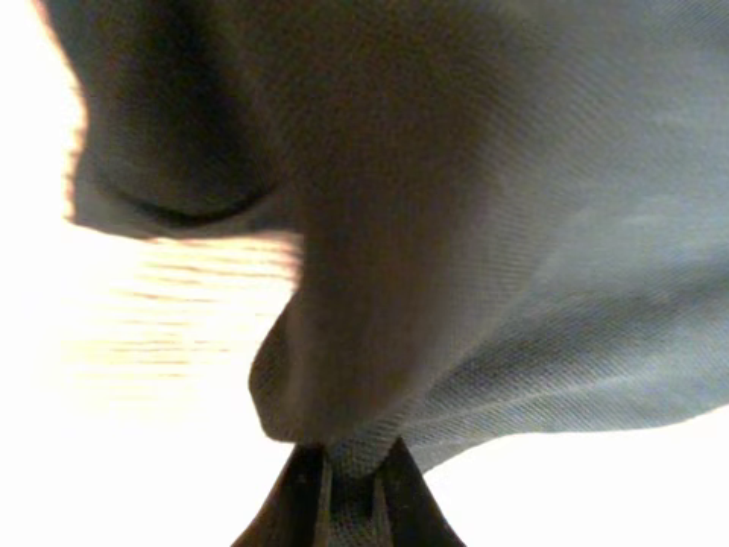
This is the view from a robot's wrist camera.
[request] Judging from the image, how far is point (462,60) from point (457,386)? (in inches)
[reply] 3.5 in
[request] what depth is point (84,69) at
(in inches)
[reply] 4.4 in
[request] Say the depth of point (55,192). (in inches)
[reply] 4.8 in
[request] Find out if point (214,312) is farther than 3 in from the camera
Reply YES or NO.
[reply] YES
